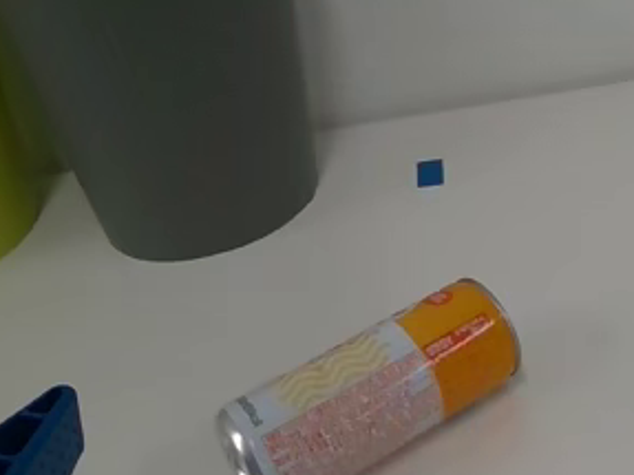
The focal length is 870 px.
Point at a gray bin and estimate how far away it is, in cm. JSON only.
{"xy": [153, 65], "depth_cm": 49.9}
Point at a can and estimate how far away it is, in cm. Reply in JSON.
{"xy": [372, 400], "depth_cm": 36.5}
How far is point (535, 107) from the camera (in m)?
0.69
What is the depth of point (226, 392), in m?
0.45
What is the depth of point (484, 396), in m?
0.40
